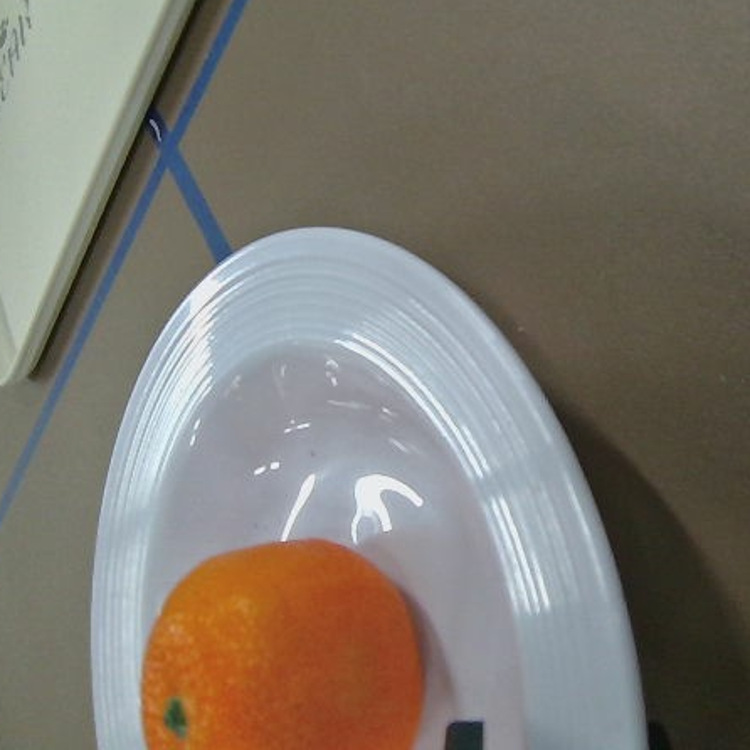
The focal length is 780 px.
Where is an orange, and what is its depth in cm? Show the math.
Location: (281, 651)
Edge pixels: (148, 644), (421, 644)
Span in the image = 421 − 148 = 273 px
Physical span ≈ 6.2 cm
Distance = focal length × physical span / span in the image = 780 × 6.2 / 273 = 17.7 cm
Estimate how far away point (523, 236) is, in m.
0.198
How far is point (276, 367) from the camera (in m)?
0.215
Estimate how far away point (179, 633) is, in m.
0.165
